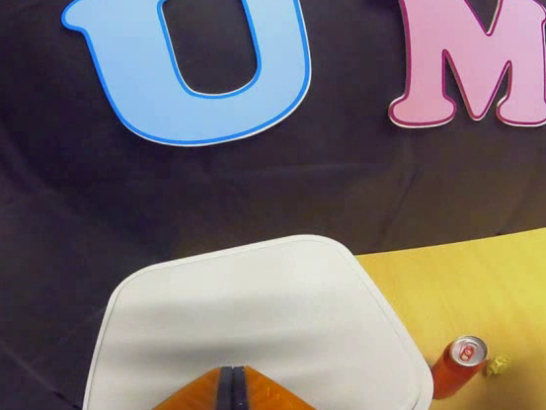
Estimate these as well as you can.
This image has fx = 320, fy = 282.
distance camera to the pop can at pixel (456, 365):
11.8 inches
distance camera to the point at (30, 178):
17.8 inches
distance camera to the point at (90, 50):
12.9 inches
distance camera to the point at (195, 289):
10.0 inches
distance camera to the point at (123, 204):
20.3 inches
